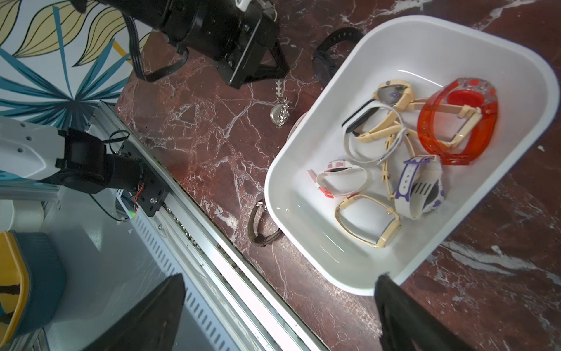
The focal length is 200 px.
I'm trying to figure out which is farther from the gripper's fingertips, the brown-strap watch at 258,224 or the white storage box at 425,51. Which is it? Format: JSON -> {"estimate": "white storage box"}
Does the metal rail at 212,243 fall inside a 20 cm radius around the gripper's fingertips? Format: JSON -> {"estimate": false}
Is the black watch at 331,45 on the right-hand or left-hand side of the metal rail at 212,243 in this picture? Format: JSON -> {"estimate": "right"}
Toward the brown-strap watch at 258,224 in the image: is the black watch at 331,45 moved up or down? Format: JSON -> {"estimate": "down"}
